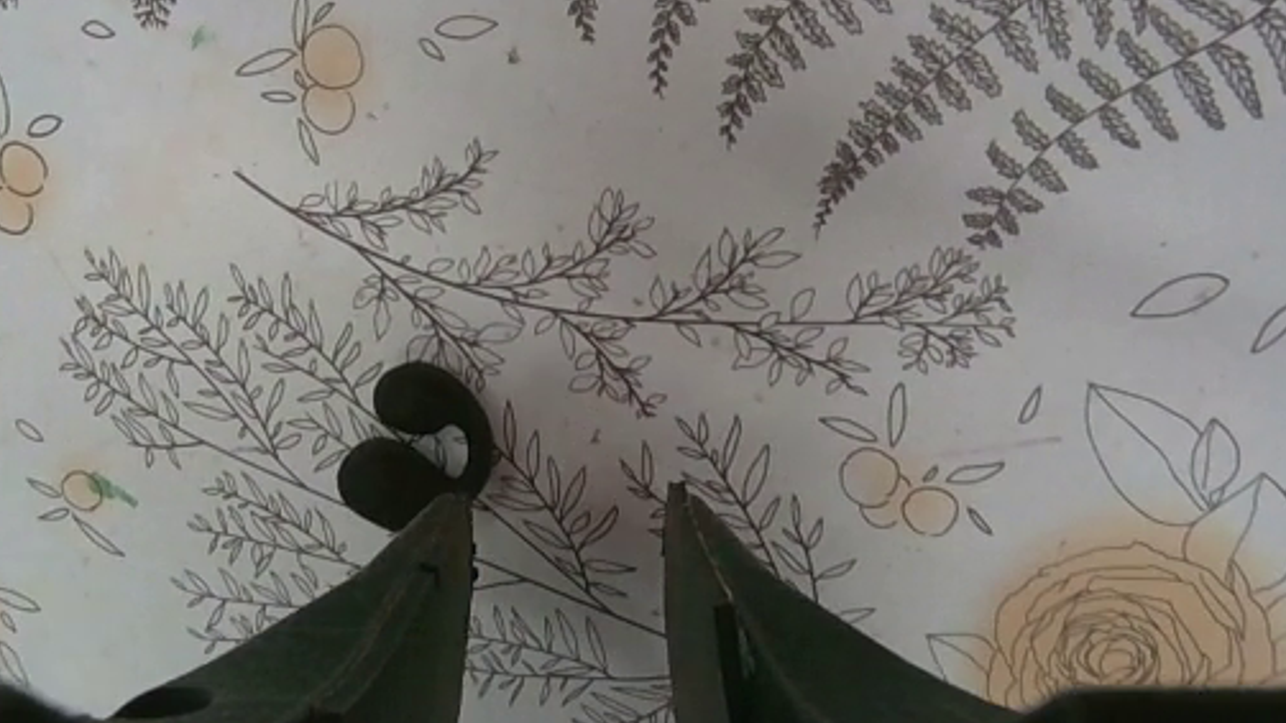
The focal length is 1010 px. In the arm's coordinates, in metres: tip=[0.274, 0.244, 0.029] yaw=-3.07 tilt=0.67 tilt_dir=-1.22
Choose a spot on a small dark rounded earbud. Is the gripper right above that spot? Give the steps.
Small dark rounded earbud: at (389, 481)
Going straight down, the gripper lands at: (588, 484)
Error right in the picture ≈ -0.031 m
Error up in the picture ≈ 0.001 m
Picture right, in the arm's axes = (cos(yaw), sin(yaw)) = (cos(-3.07), sin(-3.07)) = (-0.997, -0.072)
Picture up, in the arm's axes = (-sin(yaw), cos(yaw)) = (0.072, -0.997)
Move = error right · picture right + error up · picture up = -0.031 · (-0.997, -0.072) + 0.001 · (0.072, -0.997) = (0.031, 0.001) m
New position = tip + move = (0.274, 0.244) + (0.031, 0.001) = (0.305, 0.245) m
Length of the move = √(0.031² + 0.001²) = 0.031 m
Lined up (within 0.02 m)? 0.031 ≥ 0.02, so no
